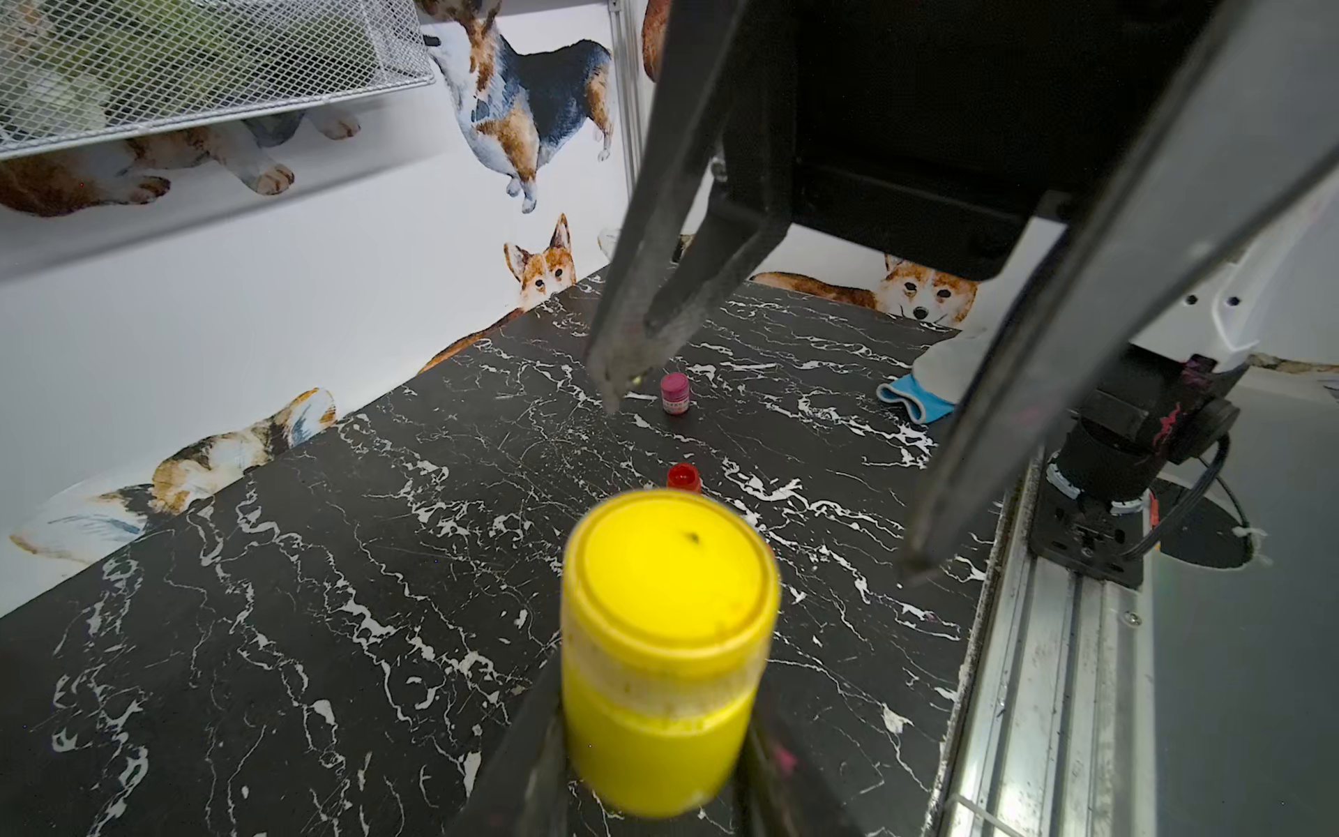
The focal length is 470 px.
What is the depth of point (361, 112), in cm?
57.1
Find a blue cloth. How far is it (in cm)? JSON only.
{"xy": [927, 408], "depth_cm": 51.5}
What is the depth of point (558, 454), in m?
0.53
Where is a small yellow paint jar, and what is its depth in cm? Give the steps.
Position in the image: (671, 582)
Edge pixels: (562, 653), (767, 653)
Span in pixels = 767 − 562 = 205 px
Physical span ≈ 2.8 cm
Depth = focal length × physical span / span in pixels = 470 × 2.8 / 205 = 6.4 cm
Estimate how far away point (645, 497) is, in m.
0.08
